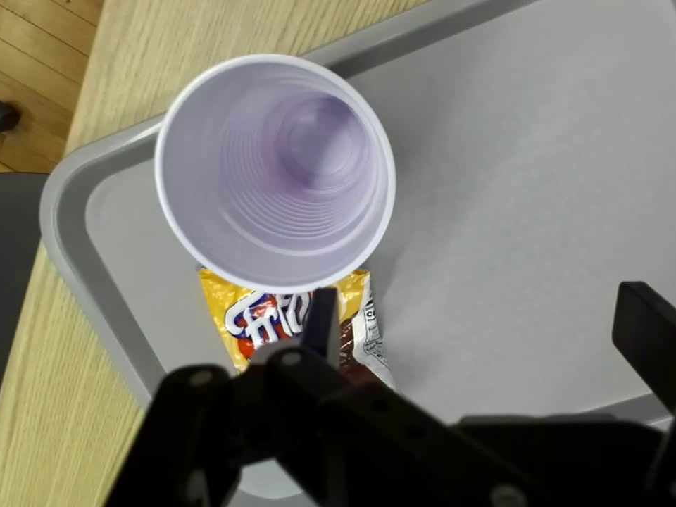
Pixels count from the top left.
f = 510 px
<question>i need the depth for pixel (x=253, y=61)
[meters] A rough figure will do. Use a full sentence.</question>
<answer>The distance from the camera to pixel (x=253, y=61) is 0.19 meters.</answer>
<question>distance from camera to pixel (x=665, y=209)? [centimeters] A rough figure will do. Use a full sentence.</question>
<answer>Pixel (x=665, y=209) lies at roughly 30 centimeters from the camera.</answer>
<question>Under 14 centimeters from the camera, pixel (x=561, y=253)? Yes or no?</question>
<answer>No</answer>
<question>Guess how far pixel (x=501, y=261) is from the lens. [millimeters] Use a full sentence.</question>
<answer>Pixel (x=501, y=261) has a depth from the camera of 320 millimeters.</answer>
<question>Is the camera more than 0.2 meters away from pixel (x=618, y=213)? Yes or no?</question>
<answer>Yes</answer>
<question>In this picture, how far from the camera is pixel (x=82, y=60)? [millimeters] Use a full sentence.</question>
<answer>The distance from the camera to pixel (x=82, y=60) is 1042 millimeters.</answer>
